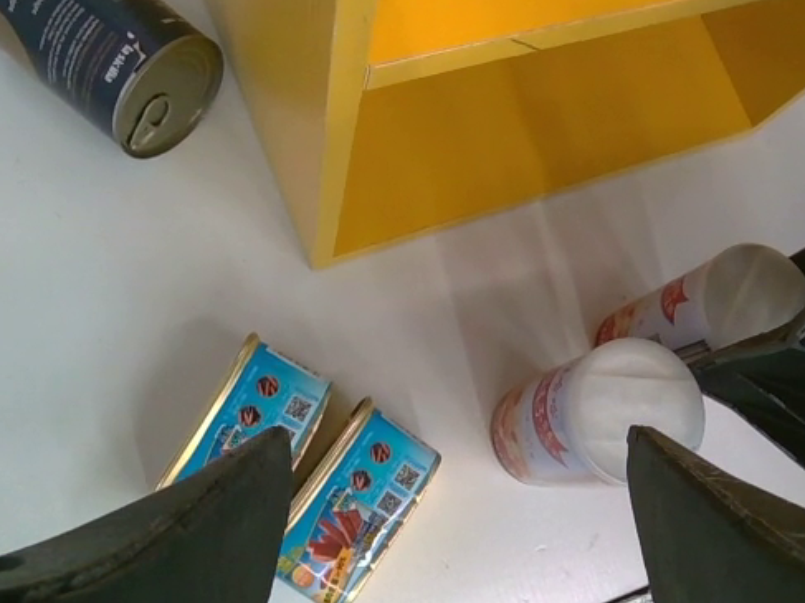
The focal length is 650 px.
Question: Would the white-lidded tube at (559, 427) get closer to the centre if the camera's view shifted right? Format: JSON
Answer: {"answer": "yes"}

Question: If each half of the frame held a separate inventory, which half's inventory, left or right, would contain the white-lidded tube? Format: JSON
Answer: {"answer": "right"}

